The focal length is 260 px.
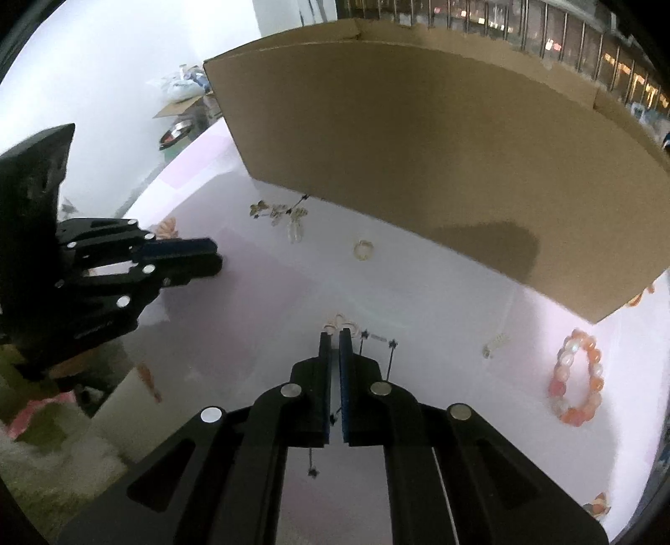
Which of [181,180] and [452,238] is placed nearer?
[452,238]

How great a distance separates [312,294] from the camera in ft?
0.43

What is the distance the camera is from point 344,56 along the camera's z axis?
0.232 feet

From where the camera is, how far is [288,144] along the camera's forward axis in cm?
13.4

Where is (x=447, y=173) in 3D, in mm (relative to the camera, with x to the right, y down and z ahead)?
(49, -43, 95)

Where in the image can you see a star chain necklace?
(392, 356)

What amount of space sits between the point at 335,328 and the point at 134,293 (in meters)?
0.10

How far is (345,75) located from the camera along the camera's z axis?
0.259 ft

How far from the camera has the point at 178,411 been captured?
107 millimetres

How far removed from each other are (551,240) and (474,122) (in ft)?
0.20

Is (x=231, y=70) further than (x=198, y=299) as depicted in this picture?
No

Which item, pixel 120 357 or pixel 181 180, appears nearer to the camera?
pixel 120 357

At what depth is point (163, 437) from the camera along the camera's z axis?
10.0 centimetres

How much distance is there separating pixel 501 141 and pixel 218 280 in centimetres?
15.7

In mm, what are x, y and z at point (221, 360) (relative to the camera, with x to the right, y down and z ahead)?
(-57, 43, 119)

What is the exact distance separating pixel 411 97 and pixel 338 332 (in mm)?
105

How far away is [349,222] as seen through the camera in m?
0.15

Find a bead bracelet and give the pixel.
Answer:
(580, 380)

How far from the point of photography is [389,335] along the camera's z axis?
0.12m
